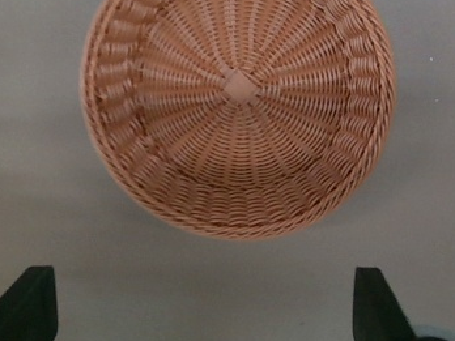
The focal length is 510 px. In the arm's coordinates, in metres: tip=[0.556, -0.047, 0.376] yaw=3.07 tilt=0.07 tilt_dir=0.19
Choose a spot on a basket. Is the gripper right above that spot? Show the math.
Basket: pixel (238, 72)
Spot straight below the gripper: (255, 99)
Gap right in the picture ≈ -0.017 m
Gap up in the picture ≈ 0.028 m
Picture right, in the arm's axes = (cos(yaw), sin(yaw)) = (cos(3.07), sin(3.07)) = (-0.997, 0.072)
Picture up, in the arm's axes = (-sin(yaw), cos(yaw)) = (-0.072, -0.997)
Move = gap right · picture right + gap up · picture up = -0.017 · (-0.997, 0.072) + 0.028 · (-0.072, -0.997) = (0.015, -0.029) m
Target = tip + move = (0.556, -0.047) + (0.015, -0.029) = (0.571, -0.076) m
Length of the move = √(0.015² + (-0.029)²) = 0.033 m
Lined up (within 0.02 m)? 0.033 ≥ 0.02, so no
